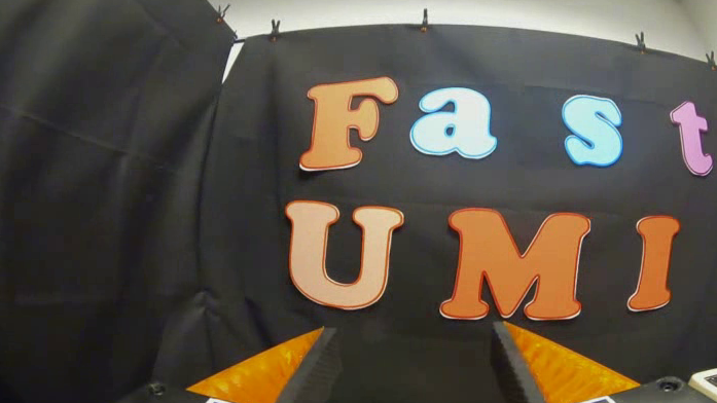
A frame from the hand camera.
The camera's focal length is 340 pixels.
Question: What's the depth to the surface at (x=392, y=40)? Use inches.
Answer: 31.0 in, roughly.

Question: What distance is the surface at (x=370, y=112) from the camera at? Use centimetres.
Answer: Close to 75.2 cm.

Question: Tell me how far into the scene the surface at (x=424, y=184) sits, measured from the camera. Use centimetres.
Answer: The camera is 68.6 cm from the surface at (x=424, y=184).

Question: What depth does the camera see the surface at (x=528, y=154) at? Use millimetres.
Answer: Approximately 629 mm.

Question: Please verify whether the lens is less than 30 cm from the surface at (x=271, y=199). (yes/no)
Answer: no

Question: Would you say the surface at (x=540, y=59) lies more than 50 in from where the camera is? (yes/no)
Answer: no

